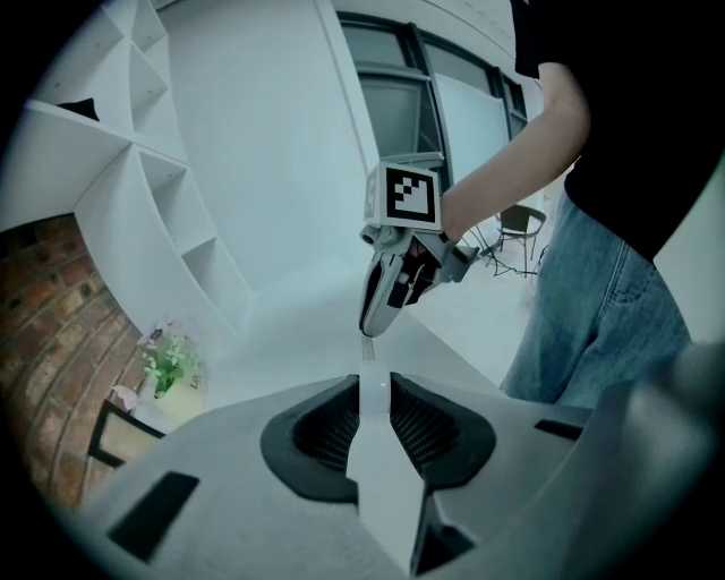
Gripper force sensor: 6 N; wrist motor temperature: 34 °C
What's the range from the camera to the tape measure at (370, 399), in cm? 9.3 centimeters
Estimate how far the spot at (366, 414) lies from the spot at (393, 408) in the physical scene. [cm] 1.7 centimeters
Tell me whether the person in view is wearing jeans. Yes, blue jeans.
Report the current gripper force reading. The gripper force sensor reads 6 N.
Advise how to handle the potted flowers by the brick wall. Grip the pot gently by its sides and keep it upright so the flowers aren't crushed.
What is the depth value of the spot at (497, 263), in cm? 157.5 centimeters
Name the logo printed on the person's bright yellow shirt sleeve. The shirt is black, not yellow, and no logo is visible on its sleeve.
